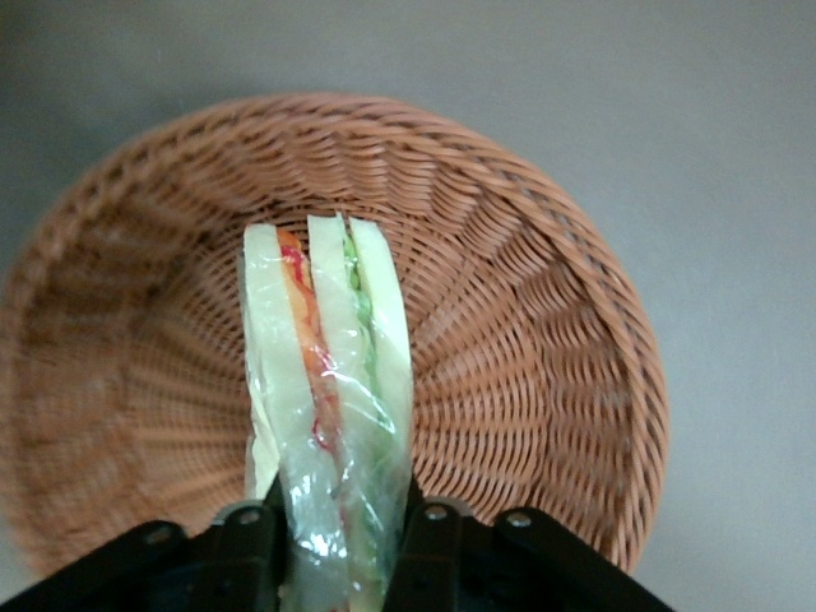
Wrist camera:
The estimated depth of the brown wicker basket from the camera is 250 millimetres.
